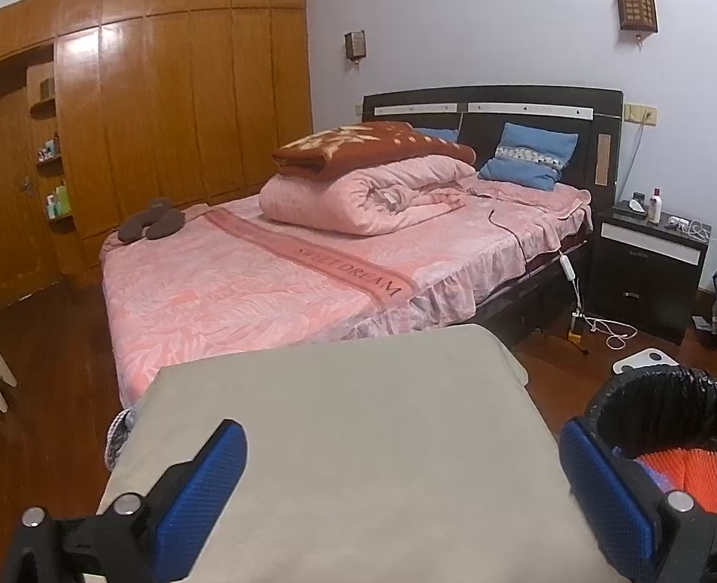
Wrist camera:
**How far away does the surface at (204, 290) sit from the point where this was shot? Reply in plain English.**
Judging by eye, the surface at (204, 290) is 3.4 ft from the camera.

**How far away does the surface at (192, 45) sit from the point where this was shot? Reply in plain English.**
Judging by eye, the surface at (192, 45) is 8.3 ft from the camera.

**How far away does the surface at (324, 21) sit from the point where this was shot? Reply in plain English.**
Judging by eye, the surface at (324, 21) is 9.4 ft from the camera.

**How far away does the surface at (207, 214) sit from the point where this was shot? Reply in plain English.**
Judging by eye, the surface at (207, 214) is 6.4 ft from the camera.

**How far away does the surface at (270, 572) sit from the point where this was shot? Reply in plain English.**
Judging by eye, the surface at (270, 572) is 1.0 ft from the camera.

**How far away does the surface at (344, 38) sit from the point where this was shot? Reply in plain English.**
Judging by eye, the surface at (344, 38) is 9.1 ft from the camera.

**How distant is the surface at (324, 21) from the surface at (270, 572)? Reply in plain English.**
The distance separating the surface at (270, 572) and the surface at (324, 21) is roughly 12.2 ft.

